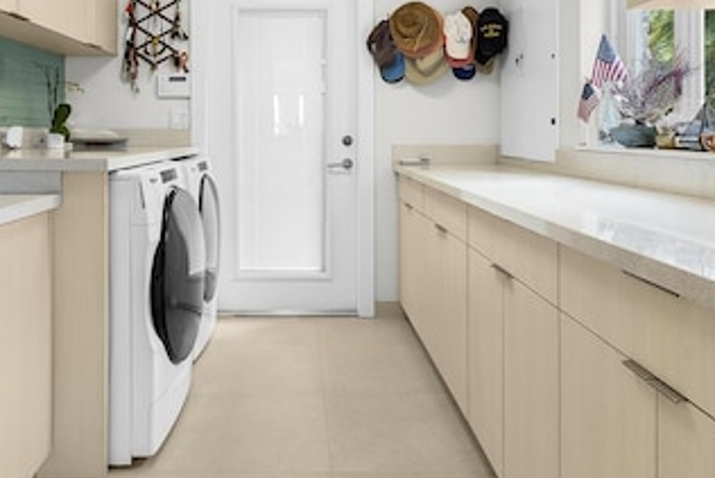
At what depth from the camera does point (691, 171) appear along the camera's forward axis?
2.15m

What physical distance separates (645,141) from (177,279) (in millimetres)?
1729

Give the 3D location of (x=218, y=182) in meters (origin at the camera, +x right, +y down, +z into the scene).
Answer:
(-0.81, -0.33, 3.80)

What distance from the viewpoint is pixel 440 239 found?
284 centimetres

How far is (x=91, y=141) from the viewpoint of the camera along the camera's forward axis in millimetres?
3020

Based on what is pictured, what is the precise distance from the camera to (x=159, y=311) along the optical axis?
86.6 inches

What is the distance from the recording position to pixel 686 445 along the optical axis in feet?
3.40

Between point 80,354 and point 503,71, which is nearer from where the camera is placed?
point 80,354

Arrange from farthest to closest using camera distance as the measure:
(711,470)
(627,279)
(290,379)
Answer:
(290,379) → (627,279) → (711,470)

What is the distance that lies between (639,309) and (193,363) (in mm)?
2256

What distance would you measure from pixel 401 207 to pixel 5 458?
2.52 m

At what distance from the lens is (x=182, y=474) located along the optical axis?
2150 millimetres

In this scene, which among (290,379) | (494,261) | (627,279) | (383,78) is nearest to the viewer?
(627,279)

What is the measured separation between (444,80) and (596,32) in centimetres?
111

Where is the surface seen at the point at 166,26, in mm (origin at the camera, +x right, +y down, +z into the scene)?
(-1095, -1215, 3631)

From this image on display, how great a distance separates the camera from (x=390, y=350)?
3.42 metres

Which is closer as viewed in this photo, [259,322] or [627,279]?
[627,279]

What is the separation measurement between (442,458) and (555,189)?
958 mm

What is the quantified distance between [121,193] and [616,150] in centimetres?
182

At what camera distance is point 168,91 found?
370 centimetres

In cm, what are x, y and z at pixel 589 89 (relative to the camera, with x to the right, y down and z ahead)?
(96, -64, 286)

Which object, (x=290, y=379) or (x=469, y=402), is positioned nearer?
(x=469, y=402)

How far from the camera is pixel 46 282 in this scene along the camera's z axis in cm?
195
